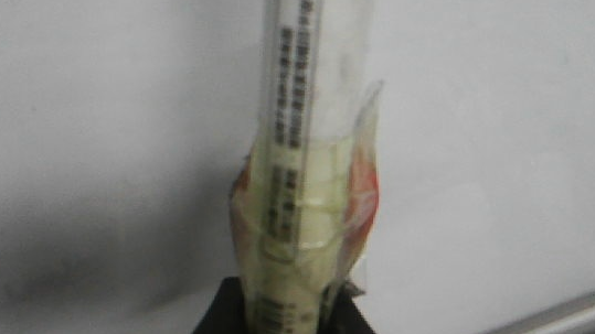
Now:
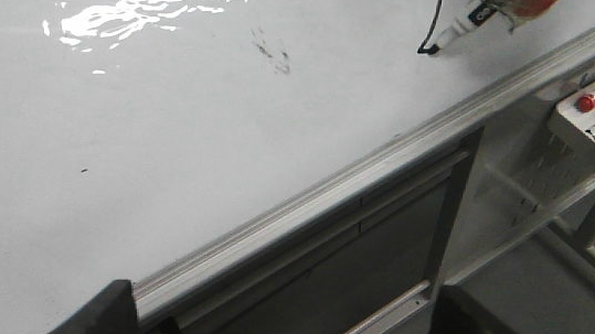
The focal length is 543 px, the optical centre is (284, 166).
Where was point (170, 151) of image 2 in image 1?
[428, 237]
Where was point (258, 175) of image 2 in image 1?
[547, 267]
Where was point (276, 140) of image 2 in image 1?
out of view
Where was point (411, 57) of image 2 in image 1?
out of view
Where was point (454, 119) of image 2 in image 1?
out of view
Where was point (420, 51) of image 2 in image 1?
out of view
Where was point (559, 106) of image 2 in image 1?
out of view
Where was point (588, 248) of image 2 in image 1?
out of view
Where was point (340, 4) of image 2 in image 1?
out of view
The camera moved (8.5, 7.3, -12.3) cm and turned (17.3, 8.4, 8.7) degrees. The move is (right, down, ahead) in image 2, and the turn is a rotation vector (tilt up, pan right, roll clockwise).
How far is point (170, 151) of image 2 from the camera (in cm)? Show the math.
In image 1: (428, 237)
Lens distortion: small
With the camera's turn undone = (428, 237) rotated by (-17.3, -8.4, -8.7) degrees = (376, 392)
Parallax in y = 392 − 151 = 241 px
Pixels from centre = 392 − 166 = 226 px
Depth = (focal length × move down − pixels from centre × move ahead) / parallax = (543 × 7.3 − 226 × (-12.3)) / 241 = (3963.9 − (-2779.8)) / 241 = 6743.7 / 241 = 28.0 cm
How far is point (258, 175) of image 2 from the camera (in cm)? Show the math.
In image 1: (547, 267)
Lens distortion: small
With the camera's turn undone = (547, 267) rotated by (-17.3, -8.4, -8.7) degrees = (499, 401)
Parallax in x = 499 − 258 = 241 px
Pixels from centre = 499 − 284 = 215 px
Depth = (focal length × move right − pixels from centre × move ahead) / parallax = (543 × 8.5 − 215 × (-12.3)) / 241 = (4615.5 − (-2644.5)) / 241 = 7260 / 241 = 30.1 cm
